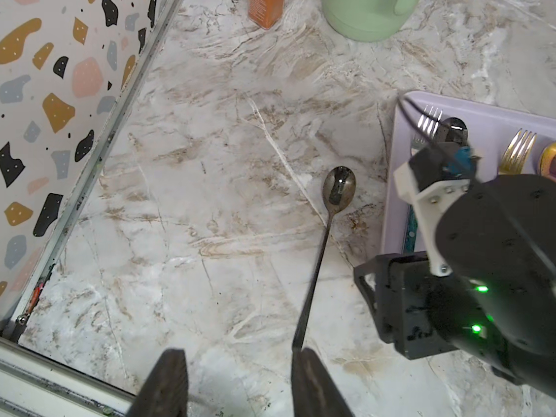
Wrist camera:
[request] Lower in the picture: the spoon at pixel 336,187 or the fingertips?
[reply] the fingertips
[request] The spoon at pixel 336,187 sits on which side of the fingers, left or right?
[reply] right
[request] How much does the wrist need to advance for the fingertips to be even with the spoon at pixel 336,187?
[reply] roughly 28.6 cm
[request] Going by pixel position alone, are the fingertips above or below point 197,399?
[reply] above
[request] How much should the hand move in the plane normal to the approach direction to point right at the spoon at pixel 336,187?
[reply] right: 11.1 cm, down: 10.3 cm
